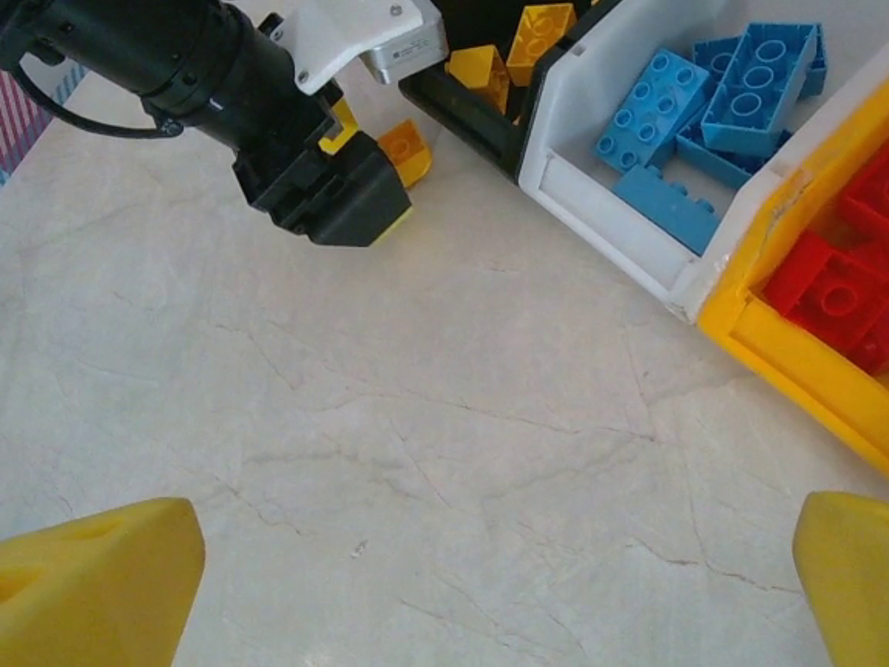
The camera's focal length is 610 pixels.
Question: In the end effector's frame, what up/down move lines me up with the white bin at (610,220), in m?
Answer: down 0.021 m

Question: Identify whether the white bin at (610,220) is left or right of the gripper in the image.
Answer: right

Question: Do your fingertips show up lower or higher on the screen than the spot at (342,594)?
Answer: higher

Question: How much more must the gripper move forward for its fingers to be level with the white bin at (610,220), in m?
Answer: 0.208 m

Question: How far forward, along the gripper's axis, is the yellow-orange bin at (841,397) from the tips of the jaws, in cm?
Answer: 12.2 cm

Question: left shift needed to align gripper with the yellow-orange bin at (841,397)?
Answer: nope

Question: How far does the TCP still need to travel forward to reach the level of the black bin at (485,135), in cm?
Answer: 27.9 cm

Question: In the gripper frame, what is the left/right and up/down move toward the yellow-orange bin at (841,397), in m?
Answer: right 0.133 m; down 0.062 m

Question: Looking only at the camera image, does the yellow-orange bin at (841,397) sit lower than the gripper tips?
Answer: nope

